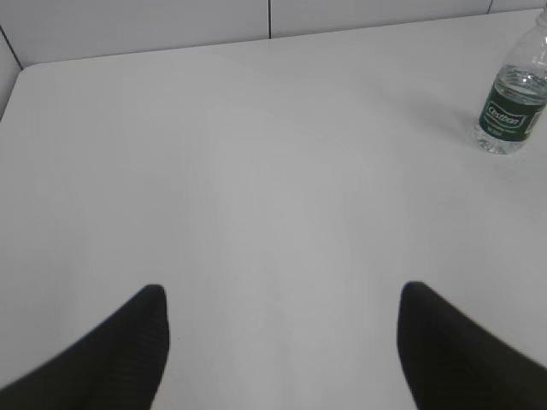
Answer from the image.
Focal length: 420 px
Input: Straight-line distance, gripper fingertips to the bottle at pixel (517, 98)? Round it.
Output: 42 centimeters
